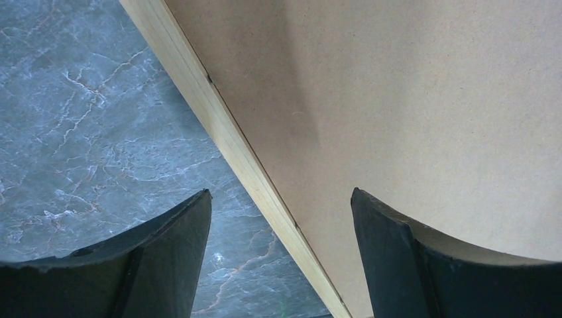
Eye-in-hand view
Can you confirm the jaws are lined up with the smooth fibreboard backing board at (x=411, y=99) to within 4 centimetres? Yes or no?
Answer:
No.
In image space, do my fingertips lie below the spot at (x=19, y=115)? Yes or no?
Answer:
Yes.
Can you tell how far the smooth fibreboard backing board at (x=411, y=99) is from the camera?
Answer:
16.4 centimetres.
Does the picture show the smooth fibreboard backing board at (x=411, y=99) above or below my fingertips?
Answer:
Above.
